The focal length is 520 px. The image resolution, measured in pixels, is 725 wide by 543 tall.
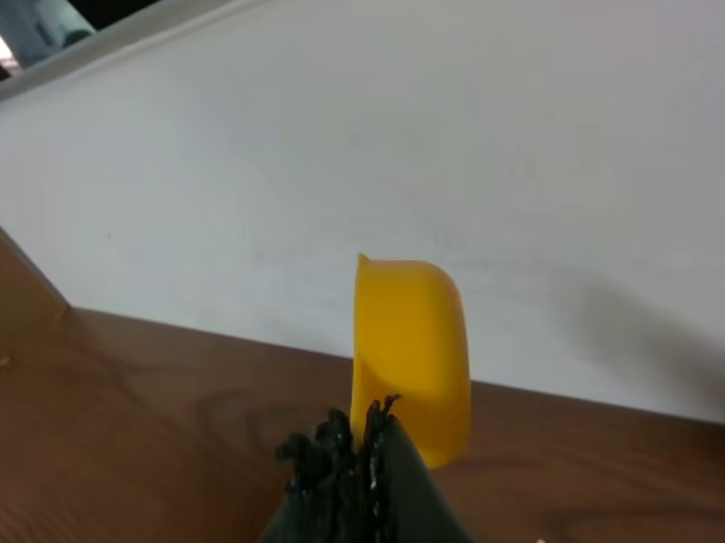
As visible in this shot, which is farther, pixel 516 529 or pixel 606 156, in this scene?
pixel 516 529

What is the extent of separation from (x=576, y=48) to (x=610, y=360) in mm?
230

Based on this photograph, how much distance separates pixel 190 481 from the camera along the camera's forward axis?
0.514 metres

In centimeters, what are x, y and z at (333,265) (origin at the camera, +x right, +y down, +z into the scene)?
(-2.7, -0.5, 47.1)

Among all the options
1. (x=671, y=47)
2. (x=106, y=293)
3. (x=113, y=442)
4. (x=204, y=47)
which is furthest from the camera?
(x=106, y=293)

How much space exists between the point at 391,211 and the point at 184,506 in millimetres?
347

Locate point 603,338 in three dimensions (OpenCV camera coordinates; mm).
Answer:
(173, 48, 380)

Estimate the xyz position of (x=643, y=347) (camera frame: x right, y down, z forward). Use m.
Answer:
(0.196, 0.053, 0.369)

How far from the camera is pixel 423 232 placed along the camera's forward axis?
39.3cm

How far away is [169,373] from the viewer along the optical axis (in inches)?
26.50

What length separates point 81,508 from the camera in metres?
0.539

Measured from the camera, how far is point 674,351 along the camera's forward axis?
1.174ft

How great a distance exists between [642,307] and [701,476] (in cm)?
12.3

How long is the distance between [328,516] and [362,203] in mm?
348

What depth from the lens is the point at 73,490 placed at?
565 millimetres

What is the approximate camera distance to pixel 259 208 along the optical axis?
0.469m

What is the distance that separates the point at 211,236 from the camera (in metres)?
0.542

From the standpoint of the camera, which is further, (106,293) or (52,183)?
(106,293)

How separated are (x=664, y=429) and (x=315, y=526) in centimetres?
40.5

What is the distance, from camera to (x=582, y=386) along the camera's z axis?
42.2 cm

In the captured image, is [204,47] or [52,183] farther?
[52,183]

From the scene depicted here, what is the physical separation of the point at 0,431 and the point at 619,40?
0.855 meters

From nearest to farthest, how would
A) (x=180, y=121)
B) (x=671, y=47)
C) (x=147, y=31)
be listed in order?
1. (x=671, y=47)
2. (x=147, y=31)
3. (x=180, y=121)
